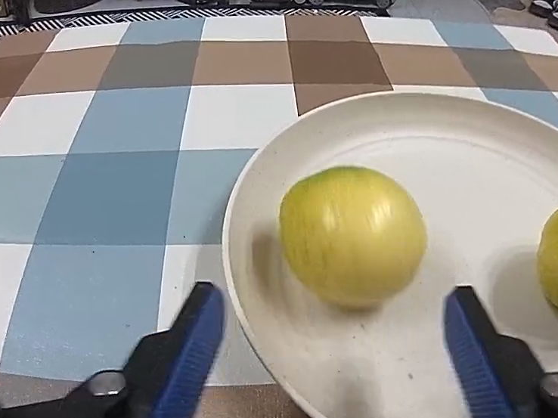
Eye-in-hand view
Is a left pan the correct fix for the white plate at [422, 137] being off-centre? No.
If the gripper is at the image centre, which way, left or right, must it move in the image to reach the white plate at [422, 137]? Right.
